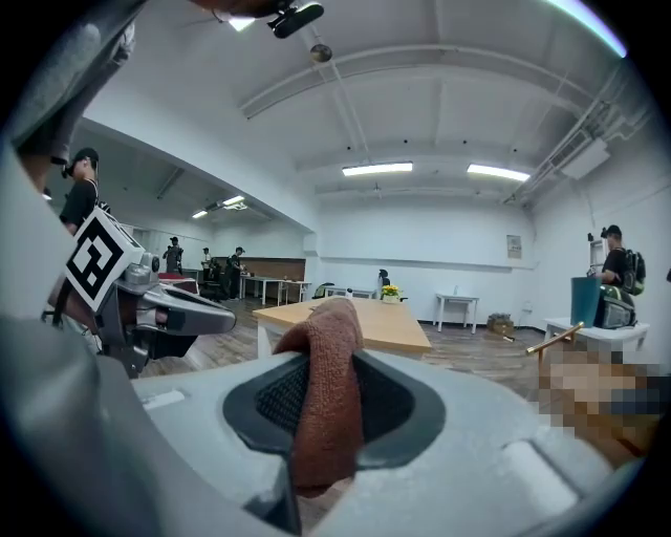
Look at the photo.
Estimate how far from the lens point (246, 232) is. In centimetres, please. 537.6 cm
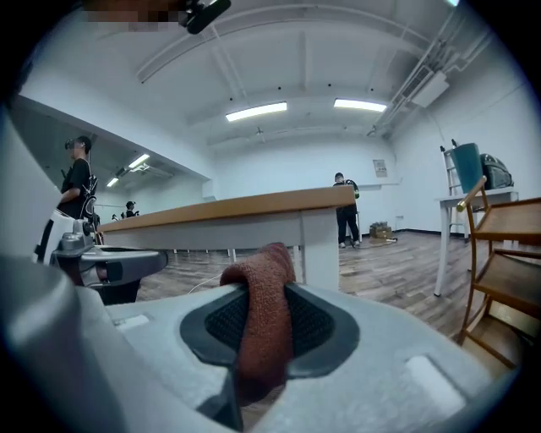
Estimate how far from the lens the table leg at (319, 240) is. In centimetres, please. 16.6 cm
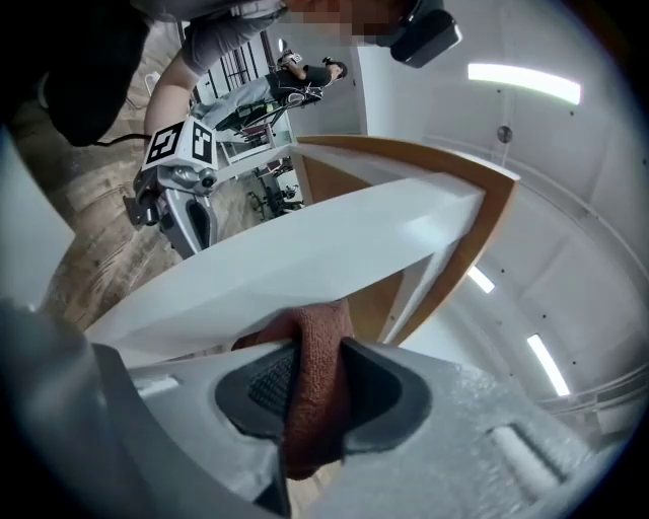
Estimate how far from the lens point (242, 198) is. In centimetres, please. 229.0 cm
